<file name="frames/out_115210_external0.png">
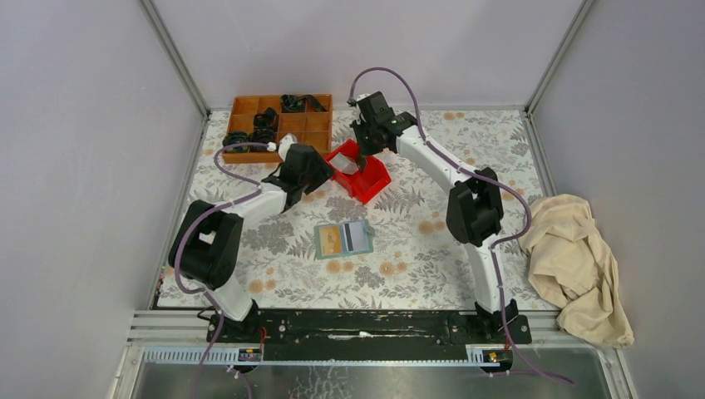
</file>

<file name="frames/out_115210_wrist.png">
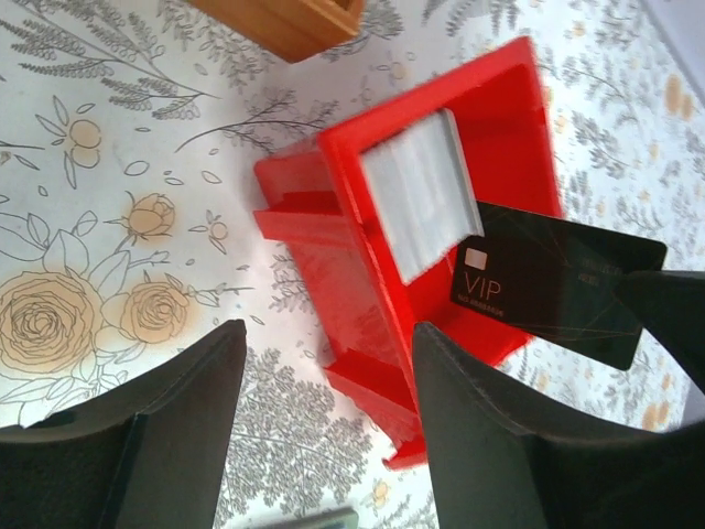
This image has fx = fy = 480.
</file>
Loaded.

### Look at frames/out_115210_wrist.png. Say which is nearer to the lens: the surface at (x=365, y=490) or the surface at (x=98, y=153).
The surface at (x=98, y=153).

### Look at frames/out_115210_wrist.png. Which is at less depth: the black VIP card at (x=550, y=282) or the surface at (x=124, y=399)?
The surface at (x=124, y=399).

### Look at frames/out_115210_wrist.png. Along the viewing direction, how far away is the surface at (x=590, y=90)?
~39.2 cm.

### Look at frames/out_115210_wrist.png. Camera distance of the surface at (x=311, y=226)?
~18.3 cm.

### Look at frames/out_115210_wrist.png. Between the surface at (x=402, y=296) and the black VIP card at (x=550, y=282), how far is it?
~7.1 cm.

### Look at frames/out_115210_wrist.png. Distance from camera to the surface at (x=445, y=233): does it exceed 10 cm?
Yes.

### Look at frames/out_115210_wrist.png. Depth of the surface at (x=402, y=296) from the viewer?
~17.3 cm.

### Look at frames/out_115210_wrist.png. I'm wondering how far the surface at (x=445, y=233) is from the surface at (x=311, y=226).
~5.5 cm.

